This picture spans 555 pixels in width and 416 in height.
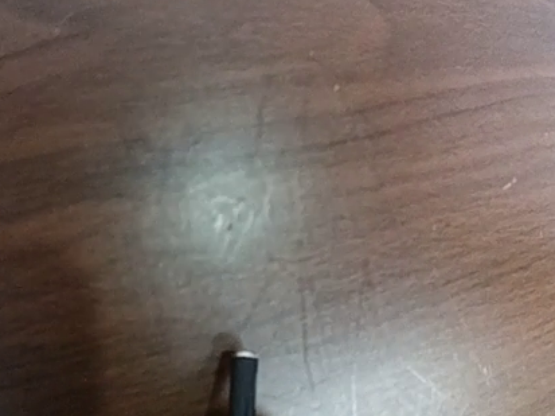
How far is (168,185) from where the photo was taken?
0.319 ft

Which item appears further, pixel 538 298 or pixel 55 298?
pixel 538 298

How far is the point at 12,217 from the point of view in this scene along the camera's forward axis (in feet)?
0.28

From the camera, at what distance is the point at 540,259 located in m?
0.13

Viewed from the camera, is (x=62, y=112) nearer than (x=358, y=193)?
Yes

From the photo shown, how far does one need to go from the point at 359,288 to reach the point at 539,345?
0.07 m

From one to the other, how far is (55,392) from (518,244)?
13.5 centimetres

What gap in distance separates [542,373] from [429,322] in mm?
57

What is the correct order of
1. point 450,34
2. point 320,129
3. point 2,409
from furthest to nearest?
point 450,34
point 320,129
point 2,409

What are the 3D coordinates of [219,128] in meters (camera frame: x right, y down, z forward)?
(-0.013, -0.018, 0.103)

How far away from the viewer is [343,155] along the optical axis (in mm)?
112

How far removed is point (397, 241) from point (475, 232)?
0.03 metres

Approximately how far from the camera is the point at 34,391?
0.265 feet

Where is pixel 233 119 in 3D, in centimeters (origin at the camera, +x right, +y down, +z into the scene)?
(-1.0, -2.1, 10.4)

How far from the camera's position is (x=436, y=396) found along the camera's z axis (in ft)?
0.37

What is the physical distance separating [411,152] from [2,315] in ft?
0.36

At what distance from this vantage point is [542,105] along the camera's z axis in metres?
0.14

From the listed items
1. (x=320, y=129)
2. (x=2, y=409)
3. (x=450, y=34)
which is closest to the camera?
(x=2, y=409)

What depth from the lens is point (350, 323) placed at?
0.350 feet

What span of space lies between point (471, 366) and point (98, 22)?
0.14 metres

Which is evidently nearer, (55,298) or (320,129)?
(55,298)

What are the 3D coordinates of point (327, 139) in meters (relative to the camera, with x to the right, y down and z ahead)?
(0.012, -0.017, 0.112)

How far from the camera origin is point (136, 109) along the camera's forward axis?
0.10m
